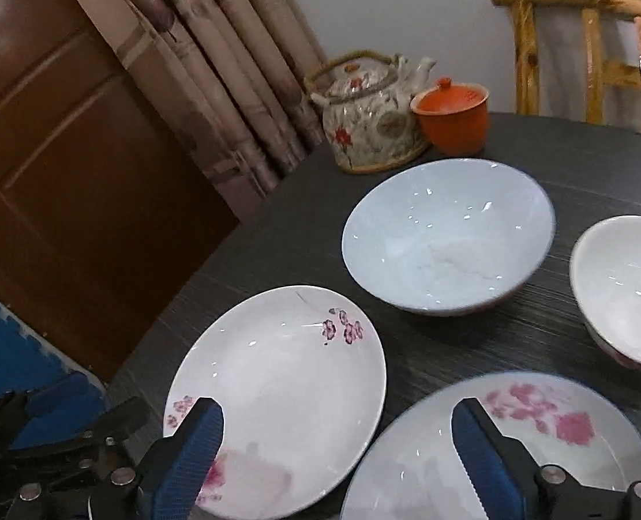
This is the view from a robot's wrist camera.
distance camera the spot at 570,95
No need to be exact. 47 cm or so.
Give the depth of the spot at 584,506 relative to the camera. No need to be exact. The depth is 5 cm.
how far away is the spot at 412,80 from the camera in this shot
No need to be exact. 39 cm.
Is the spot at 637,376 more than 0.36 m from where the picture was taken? Nope
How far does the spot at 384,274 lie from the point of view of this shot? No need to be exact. Around 25 cm.
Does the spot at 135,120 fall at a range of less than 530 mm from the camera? Nope
